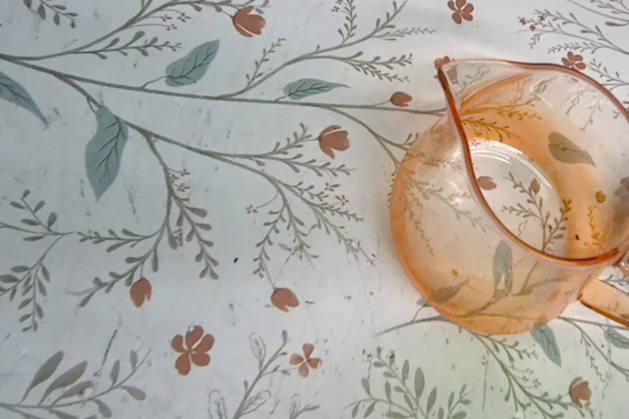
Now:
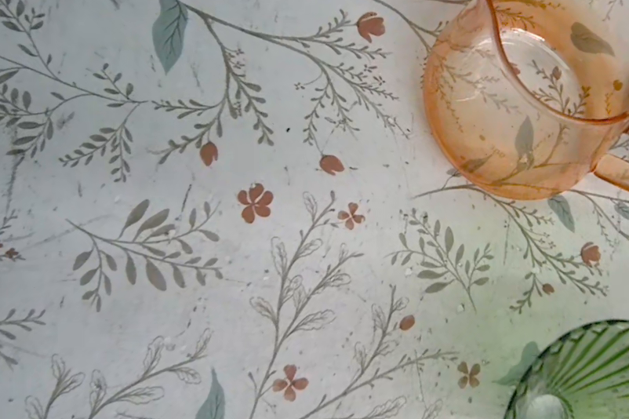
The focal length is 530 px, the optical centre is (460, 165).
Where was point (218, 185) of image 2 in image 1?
[149, 330]
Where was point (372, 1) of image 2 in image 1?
[335, 114]
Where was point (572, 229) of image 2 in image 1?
[558, 363]
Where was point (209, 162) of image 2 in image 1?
[139, 302]
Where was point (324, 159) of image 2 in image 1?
[276, 293]
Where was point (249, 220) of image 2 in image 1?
[183, 372]
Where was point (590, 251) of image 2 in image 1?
[579, 388]
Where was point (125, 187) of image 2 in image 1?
[35, 338]
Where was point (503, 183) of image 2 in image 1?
[479, 313]
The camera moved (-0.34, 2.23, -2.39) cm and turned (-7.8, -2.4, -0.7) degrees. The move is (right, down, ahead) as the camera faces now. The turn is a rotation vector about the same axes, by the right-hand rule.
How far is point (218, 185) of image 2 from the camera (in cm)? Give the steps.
Same point in image 1: (149, 330)
Lens distortion: small, but non-square pixels can throw off triangulation
Estimated depth ≈ 25.1 cm
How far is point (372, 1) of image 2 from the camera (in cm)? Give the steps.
Same point in image 1: (335, 114)
Lens distortion: small, but non-square pixels can throw off triangulation
Estimated depth ≈ 28.9 cm
